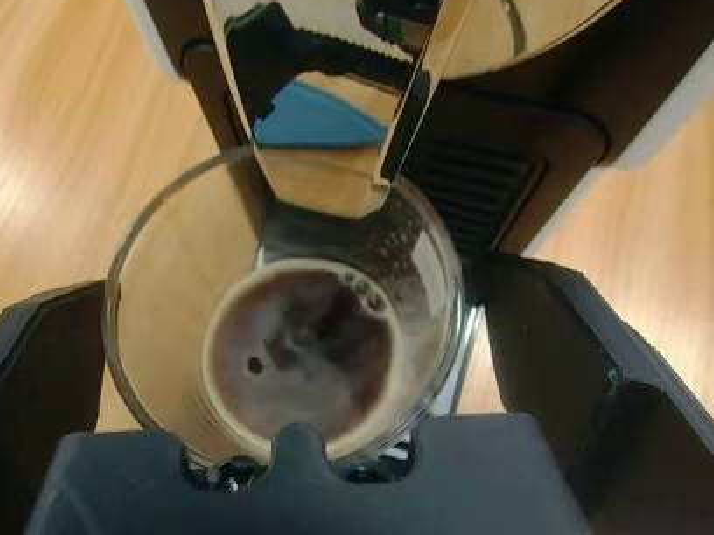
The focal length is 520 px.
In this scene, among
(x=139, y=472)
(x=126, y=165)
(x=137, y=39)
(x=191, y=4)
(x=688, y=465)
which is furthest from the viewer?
(x=137, y=39)

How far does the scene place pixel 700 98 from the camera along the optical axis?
87mm

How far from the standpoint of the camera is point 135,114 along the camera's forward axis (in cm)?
25.0

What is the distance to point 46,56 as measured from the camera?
26.4 centimetres

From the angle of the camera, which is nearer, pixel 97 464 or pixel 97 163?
pixel 97 464

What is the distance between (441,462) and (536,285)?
0.06m

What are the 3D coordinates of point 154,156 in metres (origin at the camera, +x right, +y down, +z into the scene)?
(-0.094, -0.052, 0.241)

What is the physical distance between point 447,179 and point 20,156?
22.1 cm

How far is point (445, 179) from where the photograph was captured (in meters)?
0.12

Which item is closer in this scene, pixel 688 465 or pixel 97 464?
pixel 97 464

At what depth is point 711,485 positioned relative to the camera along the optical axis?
69 mm

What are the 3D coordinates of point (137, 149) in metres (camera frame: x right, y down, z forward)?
(-0.103, -0.056, 0.242)

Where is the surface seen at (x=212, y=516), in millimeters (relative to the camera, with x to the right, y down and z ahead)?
(-14, 24, 46)

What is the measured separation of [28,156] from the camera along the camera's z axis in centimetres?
24.1

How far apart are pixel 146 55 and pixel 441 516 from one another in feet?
0.91

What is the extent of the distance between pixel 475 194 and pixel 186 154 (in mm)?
162

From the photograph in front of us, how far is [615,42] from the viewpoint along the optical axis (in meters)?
0.08

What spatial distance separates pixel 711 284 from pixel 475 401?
104 millimetres

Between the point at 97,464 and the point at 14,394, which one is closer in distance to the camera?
the point at 97,464

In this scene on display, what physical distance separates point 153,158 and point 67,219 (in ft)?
0.16

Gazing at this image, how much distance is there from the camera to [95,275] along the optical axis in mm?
217

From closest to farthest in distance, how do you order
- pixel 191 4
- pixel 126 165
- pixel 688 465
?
pixel 688 465
pixel 191 4
pixel 126 165

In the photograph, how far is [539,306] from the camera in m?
0.10
